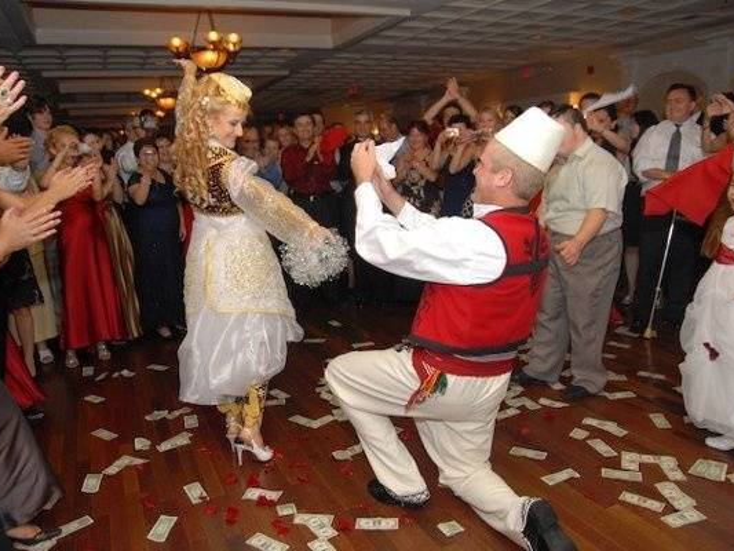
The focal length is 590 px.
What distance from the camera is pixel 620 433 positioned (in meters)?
3.39

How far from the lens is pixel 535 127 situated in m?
2.19

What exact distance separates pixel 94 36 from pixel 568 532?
360 inches

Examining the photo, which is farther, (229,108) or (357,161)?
(229,108)

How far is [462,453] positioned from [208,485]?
1334mm

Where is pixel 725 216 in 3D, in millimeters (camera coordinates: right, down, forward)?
(2299, -376, 3750)

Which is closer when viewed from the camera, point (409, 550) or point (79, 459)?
point (409, 550)

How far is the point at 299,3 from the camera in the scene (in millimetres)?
7390

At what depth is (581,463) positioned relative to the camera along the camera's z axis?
10.1ft

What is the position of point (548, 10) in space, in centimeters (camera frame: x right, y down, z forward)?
(245, -357, 788)

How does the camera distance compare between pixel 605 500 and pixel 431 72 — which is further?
pixel 431 72

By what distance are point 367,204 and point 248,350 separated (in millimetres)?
1231

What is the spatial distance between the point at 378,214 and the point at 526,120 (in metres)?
0.68

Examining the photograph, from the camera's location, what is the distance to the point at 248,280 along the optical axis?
2973 millimetres

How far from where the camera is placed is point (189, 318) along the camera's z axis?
3.12 meters

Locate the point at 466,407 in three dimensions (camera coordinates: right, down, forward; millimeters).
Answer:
(405, 538, 2391)

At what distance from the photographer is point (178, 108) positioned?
9.62 feet

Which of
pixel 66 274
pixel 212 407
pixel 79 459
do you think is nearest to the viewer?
pixel 79 459

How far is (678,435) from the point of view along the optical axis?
3.34m

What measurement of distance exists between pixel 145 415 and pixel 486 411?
247cm

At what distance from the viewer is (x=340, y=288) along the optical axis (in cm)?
663

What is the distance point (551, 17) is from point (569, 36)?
162 centimetres

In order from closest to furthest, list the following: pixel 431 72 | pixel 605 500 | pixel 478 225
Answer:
pixel 478 225
pixel 605 500
pixel 431 72
